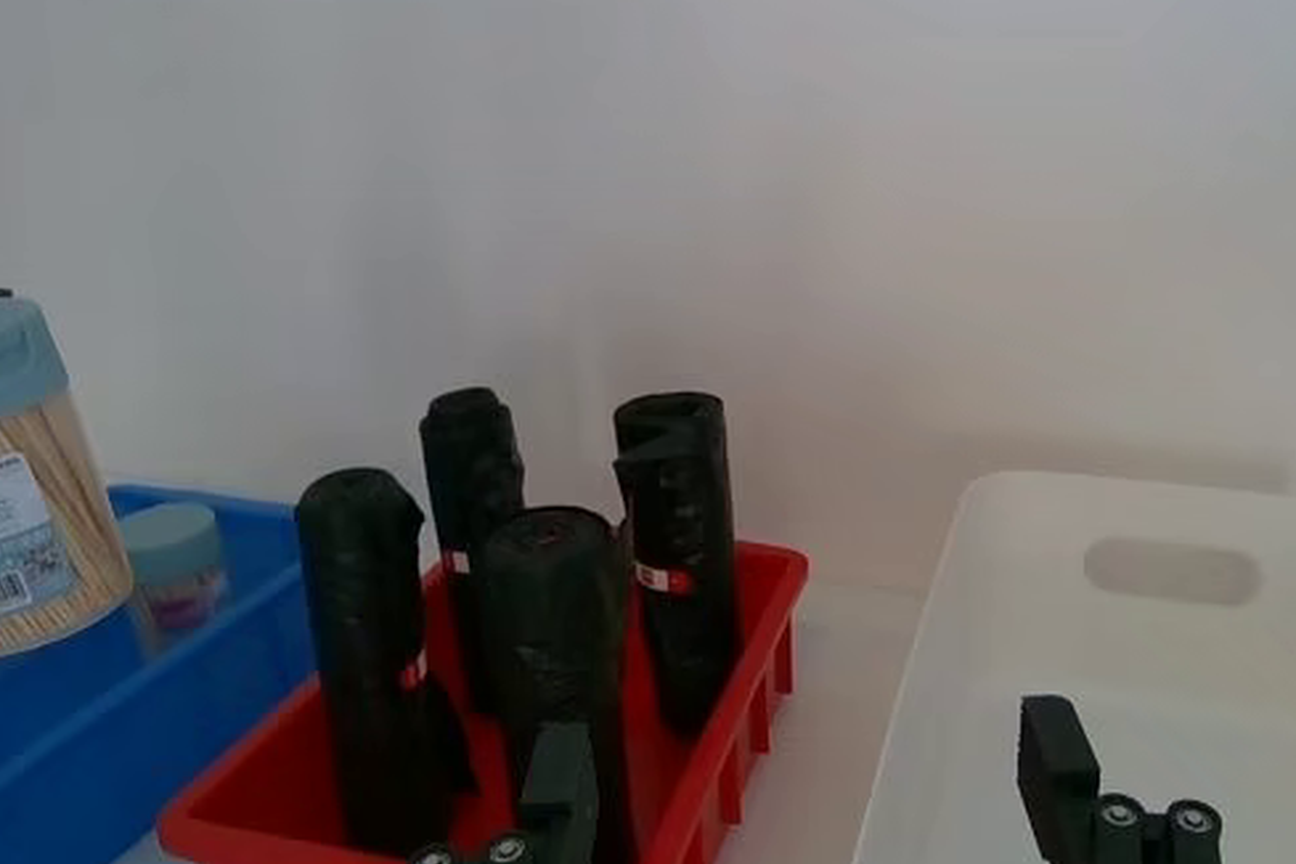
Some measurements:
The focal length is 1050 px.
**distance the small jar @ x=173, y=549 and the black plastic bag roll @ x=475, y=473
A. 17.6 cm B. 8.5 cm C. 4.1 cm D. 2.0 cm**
A.

